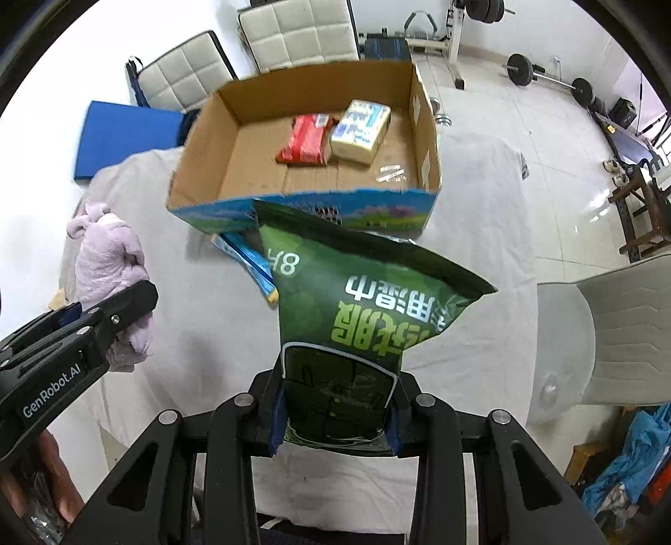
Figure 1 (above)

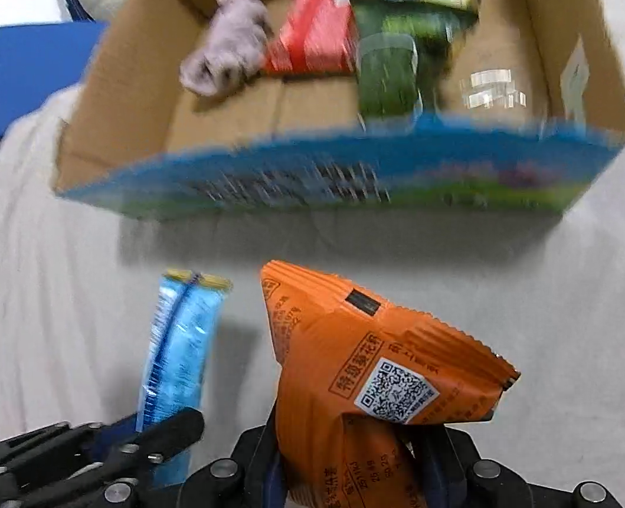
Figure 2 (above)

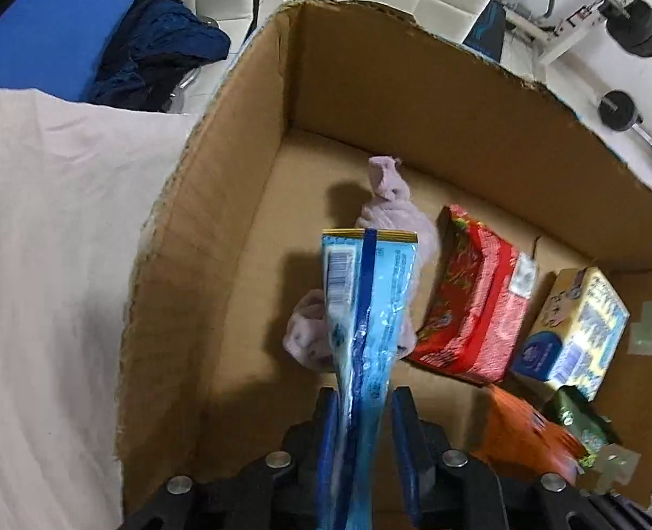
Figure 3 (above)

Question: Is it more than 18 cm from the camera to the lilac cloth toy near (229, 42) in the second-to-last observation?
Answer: yes

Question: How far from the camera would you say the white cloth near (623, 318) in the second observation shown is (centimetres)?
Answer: 15.1

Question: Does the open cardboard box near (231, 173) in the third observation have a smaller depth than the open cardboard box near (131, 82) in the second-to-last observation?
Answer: yes

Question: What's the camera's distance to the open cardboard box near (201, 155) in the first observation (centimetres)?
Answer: 32.4

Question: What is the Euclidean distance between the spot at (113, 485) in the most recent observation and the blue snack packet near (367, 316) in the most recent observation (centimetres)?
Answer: 21.5

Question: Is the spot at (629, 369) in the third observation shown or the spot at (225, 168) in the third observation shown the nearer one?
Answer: spot at (225, 168) in the third observation shown

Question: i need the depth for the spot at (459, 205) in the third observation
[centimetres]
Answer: 20.4

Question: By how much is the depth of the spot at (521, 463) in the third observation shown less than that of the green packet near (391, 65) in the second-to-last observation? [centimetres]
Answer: 8.0

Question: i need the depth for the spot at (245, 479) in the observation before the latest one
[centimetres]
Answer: 6.8

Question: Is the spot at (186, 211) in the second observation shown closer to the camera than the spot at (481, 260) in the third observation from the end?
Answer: yes

